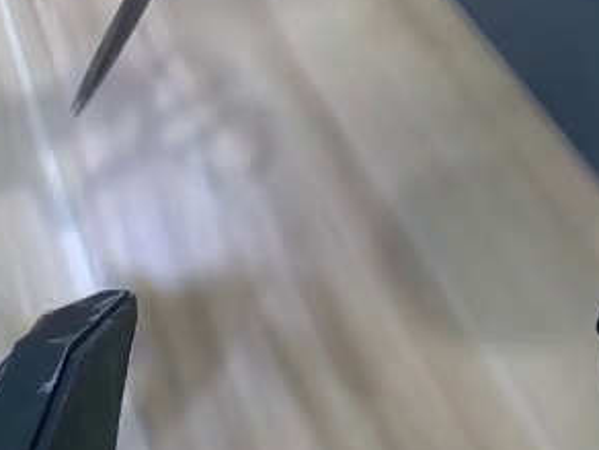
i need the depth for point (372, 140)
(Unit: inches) 16 inches.
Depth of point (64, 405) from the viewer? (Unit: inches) 4 inches.
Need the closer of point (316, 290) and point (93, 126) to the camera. Point (316, 290).
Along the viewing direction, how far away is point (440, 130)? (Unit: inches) 16 inches.
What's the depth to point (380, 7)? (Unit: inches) 18 inches.
